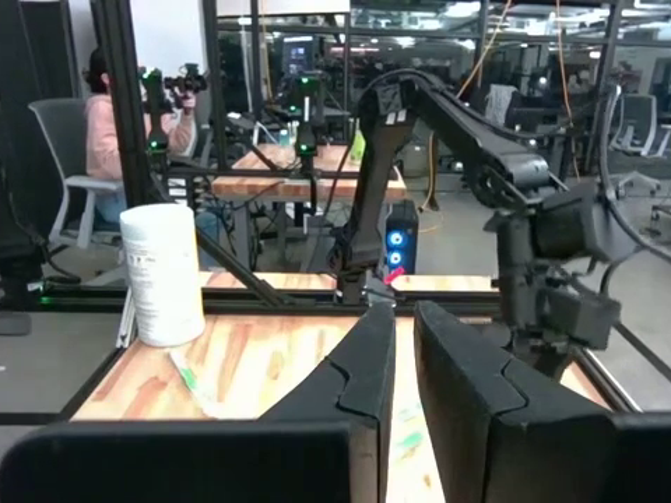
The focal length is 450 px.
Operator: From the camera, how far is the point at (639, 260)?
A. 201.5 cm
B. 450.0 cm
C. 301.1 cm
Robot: C. 301.1 cm
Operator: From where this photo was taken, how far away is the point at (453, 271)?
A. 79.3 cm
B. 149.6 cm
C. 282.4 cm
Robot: C. 282.4 cm
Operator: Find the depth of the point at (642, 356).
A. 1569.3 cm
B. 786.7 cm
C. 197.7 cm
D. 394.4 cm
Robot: C. 197.7 cm
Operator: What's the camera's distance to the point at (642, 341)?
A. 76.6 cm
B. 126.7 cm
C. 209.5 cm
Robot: C. 209.5 cm
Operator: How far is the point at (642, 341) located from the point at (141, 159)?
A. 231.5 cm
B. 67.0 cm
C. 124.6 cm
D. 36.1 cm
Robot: A. 231.5 cm
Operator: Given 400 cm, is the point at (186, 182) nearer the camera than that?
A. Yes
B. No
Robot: A. Yes
